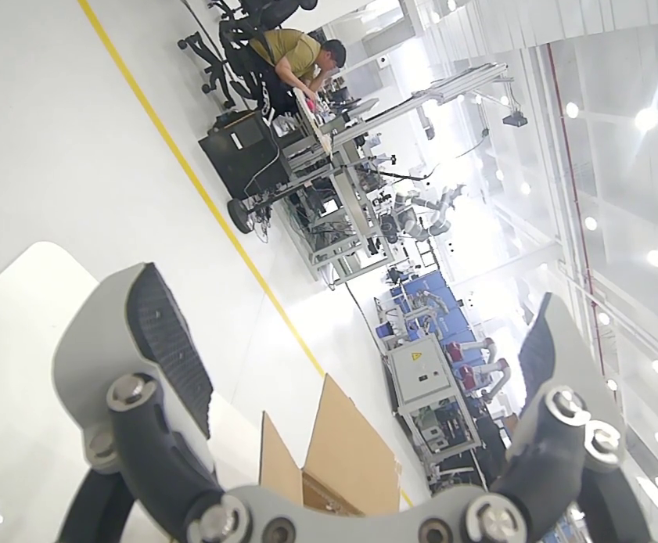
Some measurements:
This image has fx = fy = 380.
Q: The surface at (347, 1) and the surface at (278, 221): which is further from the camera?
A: the surface at (347, 1)
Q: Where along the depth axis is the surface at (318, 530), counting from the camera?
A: approx. 0.2 ft
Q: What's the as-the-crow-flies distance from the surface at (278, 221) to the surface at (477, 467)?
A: approx. 13.4 ft
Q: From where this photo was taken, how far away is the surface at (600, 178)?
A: approx. 16.8 ft
